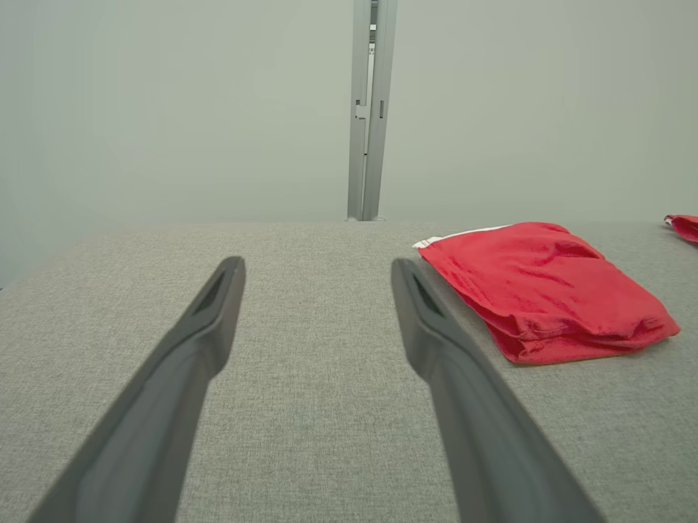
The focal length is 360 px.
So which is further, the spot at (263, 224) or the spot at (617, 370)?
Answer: the spot at (263, 224)
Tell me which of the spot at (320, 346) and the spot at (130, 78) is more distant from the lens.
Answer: the spot at (130, 78)
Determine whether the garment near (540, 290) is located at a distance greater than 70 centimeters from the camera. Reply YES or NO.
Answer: NO
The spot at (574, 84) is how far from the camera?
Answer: 76.0 centimeters
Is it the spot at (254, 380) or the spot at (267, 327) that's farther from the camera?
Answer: the spot at (267, 327)
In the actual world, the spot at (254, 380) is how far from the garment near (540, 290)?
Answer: 24.2 centimeters
